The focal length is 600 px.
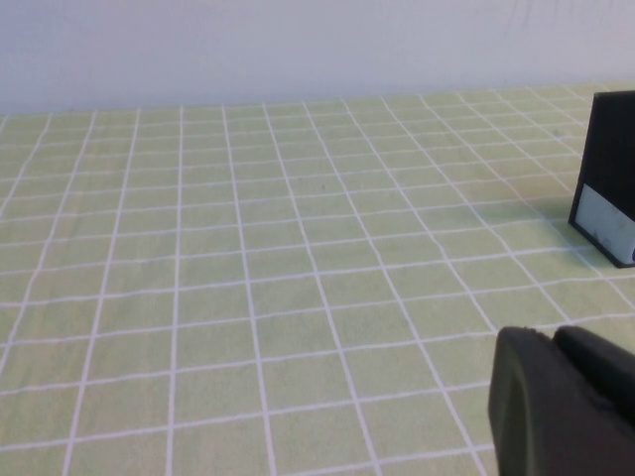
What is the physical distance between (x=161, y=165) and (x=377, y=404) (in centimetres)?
39.9

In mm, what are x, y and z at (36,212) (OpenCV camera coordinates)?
(-261, -31, 568)

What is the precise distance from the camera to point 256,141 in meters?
0.711

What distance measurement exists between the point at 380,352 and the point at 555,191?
0.969 ft

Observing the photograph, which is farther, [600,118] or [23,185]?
[23,185]

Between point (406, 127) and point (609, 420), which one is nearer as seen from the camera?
point (609, 420)

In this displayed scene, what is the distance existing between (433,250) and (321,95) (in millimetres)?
378

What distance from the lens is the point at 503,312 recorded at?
44.4 cm

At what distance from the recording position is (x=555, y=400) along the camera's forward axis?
0.080m

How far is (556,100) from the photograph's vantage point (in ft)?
2.665

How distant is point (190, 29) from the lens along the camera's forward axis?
745 mm

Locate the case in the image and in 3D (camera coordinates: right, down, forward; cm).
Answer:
[610,179], at (22.9, -5.1, 46.7)

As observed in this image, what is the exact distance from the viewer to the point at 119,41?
0.741 metres

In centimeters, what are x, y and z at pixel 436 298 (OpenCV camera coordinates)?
(9.4, 4.1, 45.8)

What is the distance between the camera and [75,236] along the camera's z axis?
53.3 cm

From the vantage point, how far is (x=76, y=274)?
0.485m

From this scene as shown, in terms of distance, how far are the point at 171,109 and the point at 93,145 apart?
0.132 meters
